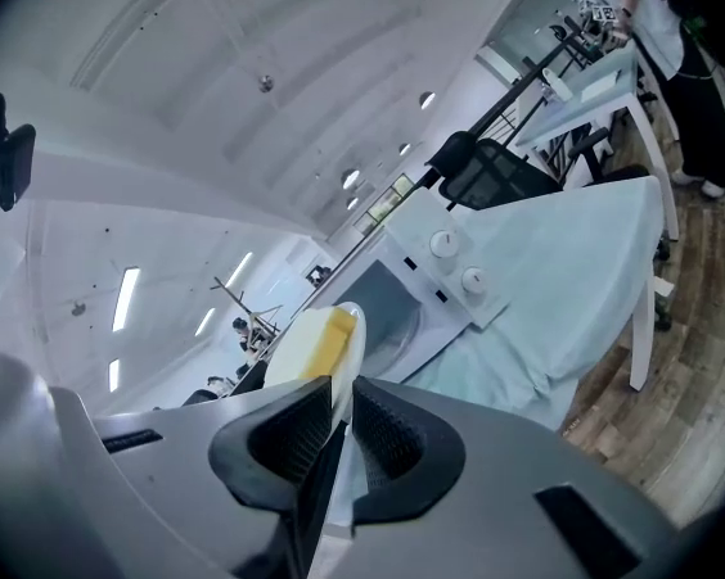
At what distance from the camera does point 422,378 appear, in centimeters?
34.6 cm

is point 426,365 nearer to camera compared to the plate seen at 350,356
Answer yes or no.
no

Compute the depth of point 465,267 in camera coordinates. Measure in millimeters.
276 mm

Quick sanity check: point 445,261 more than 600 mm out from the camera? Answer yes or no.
no

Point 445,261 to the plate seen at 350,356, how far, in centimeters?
22.0 cm

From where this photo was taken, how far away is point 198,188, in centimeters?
104.2 cm

